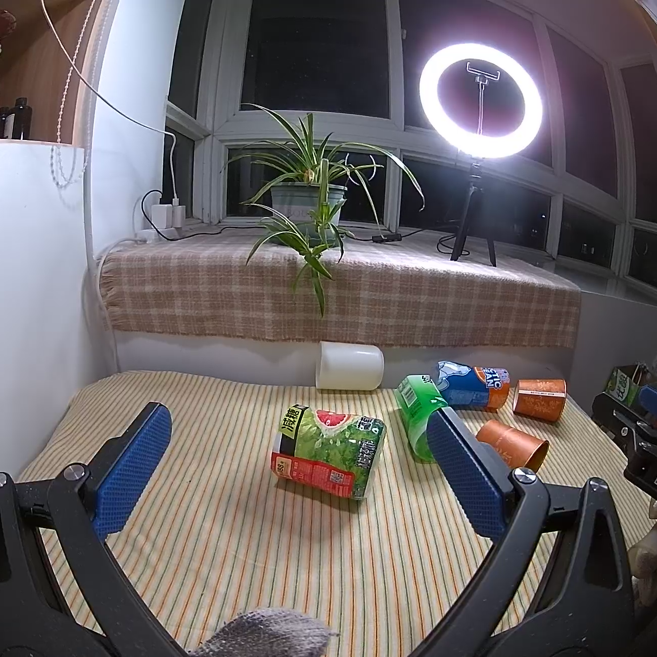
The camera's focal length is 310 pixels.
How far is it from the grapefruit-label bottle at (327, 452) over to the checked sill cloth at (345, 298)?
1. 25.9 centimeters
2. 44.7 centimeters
1. 25.9 centimeters
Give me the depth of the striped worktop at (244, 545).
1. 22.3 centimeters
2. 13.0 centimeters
1. 22.3 centimeters
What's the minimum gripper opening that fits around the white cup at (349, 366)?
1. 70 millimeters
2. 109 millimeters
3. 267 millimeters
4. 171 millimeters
1. 70 millimeters
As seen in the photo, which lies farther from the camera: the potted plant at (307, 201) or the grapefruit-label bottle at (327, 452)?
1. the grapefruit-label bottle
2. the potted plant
2. the potted plant
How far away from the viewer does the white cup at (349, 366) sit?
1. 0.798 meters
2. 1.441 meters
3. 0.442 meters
3. 0.442 meters
